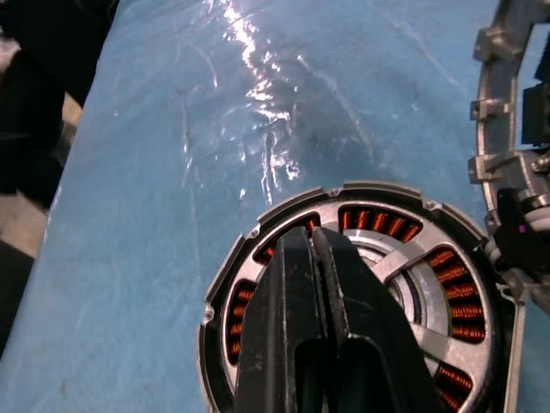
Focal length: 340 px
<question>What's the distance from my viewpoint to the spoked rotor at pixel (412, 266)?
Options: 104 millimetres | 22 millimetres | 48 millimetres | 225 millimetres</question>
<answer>104 millimetres</answer>
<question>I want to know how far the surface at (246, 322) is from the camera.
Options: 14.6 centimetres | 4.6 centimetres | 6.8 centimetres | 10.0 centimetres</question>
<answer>6.8 centimetres</answer>
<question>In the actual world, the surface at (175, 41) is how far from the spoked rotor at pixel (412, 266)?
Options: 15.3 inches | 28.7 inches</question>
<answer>15.3 inches</answer>
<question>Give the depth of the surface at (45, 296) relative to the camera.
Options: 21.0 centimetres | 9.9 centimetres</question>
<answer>21.0 centimetres</answer>
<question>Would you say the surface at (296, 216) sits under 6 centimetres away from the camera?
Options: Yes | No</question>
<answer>No</answer>
